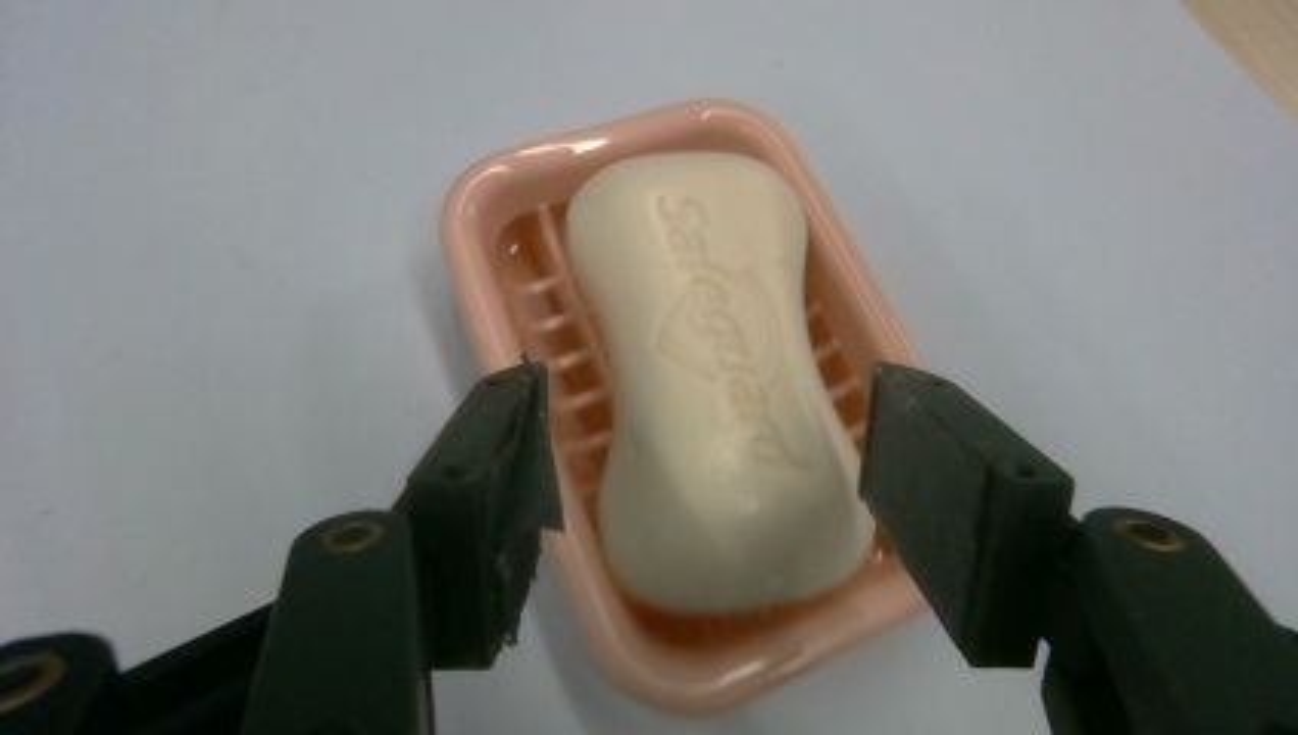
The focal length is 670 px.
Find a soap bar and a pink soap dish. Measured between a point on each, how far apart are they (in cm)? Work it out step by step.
Soap bar: at (736, 528), depth ≈ 11.5 cm
Pink soap dish: at (696, 666), depth ≈ 12.1 cm
Difference across the image ≈ 2.7 cm
Depth difference = 12.1 - 11.5 = 0.6 cm
Distance = sqrt(difference across the image^2 + depth difference^2) = sqrt(2.7^2 + 0.6^2) = 2.8 cm
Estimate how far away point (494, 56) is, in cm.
19.9
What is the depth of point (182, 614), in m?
0.140
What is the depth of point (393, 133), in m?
0.186
